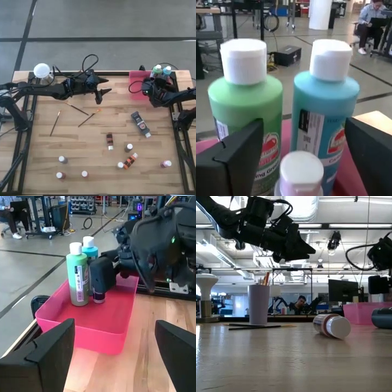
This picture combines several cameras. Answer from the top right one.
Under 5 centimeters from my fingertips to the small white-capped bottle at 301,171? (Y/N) Y.
